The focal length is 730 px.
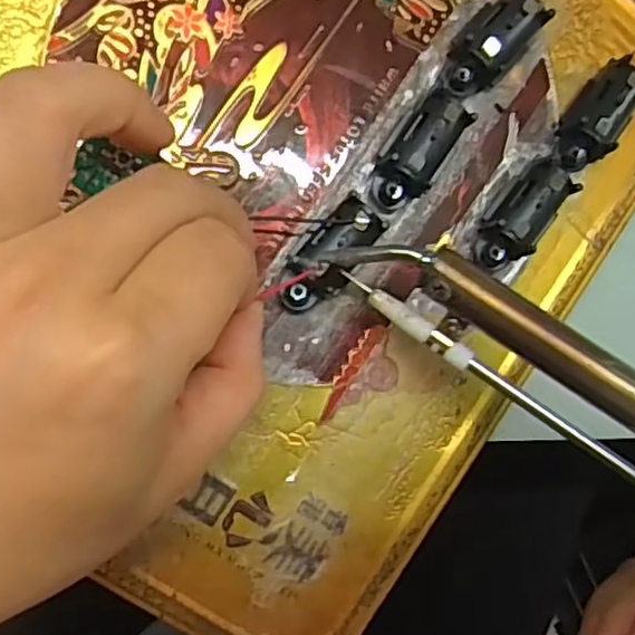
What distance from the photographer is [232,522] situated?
0.206 m

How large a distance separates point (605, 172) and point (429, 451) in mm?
104

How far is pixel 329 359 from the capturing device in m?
0.212

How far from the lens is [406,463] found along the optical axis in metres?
0.216

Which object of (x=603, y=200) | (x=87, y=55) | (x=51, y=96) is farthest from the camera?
(x=603, y=200)

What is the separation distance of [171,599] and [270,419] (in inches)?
2.28

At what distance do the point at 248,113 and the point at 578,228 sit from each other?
10.7 centimetres

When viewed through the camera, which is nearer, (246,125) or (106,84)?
(106,84)

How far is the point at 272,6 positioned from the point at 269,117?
3.1 cm

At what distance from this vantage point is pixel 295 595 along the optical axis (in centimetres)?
20.9

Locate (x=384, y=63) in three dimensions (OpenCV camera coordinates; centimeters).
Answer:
(2.0, -7.4, 21.6)

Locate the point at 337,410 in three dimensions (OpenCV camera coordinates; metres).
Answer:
(0.006, 0.027, 0.212)

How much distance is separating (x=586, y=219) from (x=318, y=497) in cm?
11.9

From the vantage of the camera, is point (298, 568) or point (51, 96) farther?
point (298, 568)

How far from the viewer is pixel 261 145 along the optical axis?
8.24 inches

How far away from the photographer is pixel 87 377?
0.128 m

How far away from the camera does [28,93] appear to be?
0.133m

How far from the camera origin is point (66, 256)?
0.135 metres

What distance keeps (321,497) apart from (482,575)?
21.8 centimetres

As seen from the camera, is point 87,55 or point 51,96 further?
point 87,55

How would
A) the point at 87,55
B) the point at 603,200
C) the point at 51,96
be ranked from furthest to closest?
the point at 603,200 → the point at 87,55 → the point at 51,96

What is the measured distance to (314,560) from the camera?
20.9cm

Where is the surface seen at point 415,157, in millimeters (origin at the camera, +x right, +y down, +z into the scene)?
(27, -44, 203)
